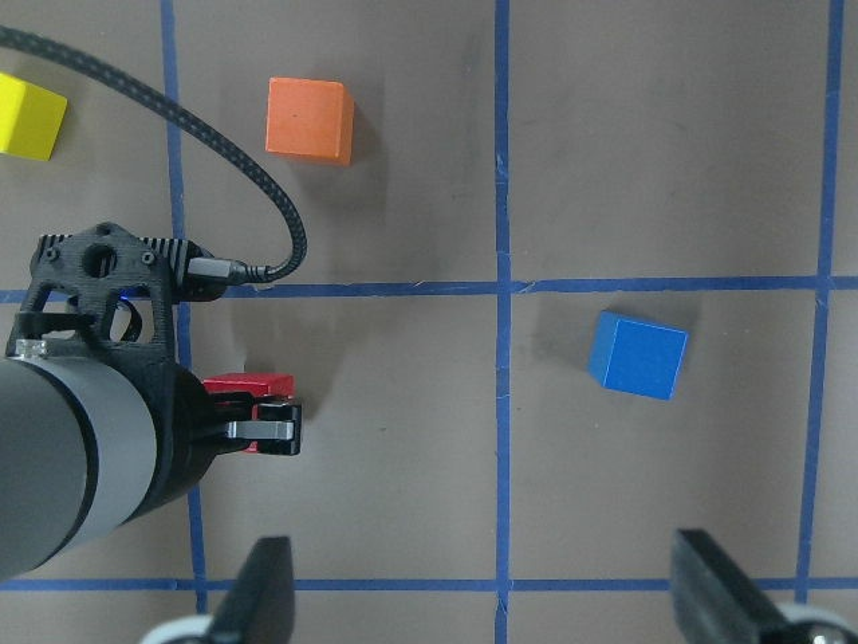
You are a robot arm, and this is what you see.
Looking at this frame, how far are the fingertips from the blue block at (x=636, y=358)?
293mm.
